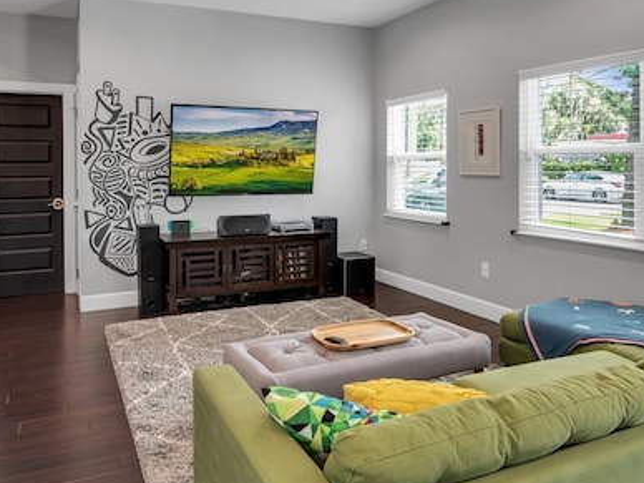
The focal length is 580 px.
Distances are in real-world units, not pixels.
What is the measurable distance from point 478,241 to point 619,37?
1864 mm

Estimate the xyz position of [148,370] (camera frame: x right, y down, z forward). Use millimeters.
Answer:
(-1077, 801, 3513)

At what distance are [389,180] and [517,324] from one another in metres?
3.16

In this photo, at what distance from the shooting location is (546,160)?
14.6ft

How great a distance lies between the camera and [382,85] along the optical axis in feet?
20.3

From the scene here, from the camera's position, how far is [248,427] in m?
1.41

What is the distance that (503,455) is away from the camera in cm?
123

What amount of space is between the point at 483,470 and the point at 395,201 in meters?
5.08

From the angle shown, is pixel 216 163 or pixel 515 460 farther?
pixel 216 163

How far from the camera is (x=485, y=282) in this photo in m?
4.97

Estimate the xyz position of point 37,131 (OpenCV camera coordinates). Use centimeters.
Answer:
(-287, -110, 563)

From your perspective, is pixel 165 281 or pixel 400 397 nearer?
pixel 400 397

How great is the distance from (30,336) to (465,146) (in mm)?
3877

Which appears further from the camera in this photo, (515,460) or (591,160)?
(591,160)

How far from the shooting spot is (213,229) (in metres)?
5.67

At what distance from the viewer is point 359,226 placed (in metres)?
6.47

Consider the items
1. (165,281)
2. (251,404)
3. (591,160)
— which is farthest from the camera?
(165,281)

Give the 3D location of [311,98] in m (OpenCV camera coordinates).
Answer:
(-0.12, -1.50, 6.05)

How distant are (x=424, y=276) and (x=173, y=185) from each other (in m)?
2.57

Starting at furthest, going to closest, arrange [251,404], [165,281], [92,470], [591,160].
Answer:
1. [165,281]
2. [591,160]
3. [92,470]
4. [251,404]

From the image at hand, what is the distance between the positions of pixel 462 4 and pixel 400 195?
1.94 m

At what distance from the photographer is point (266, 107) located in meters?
5.81

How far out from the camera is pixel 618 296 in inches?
155
